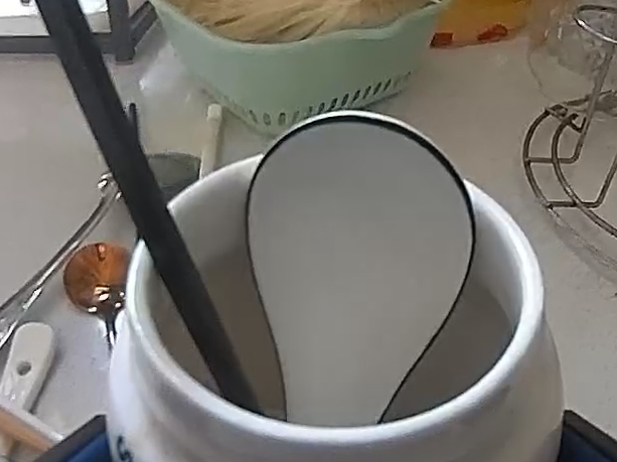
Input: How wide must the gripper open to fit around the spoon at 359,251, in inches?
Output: 1.4 in.
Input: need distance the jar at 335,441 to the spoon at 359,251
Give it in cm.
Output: 4.2 cm.
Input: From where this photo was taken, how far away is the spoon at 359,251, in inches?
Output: 4.7 in.
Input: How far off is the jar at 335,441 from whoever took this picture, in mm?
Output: 84 mm.
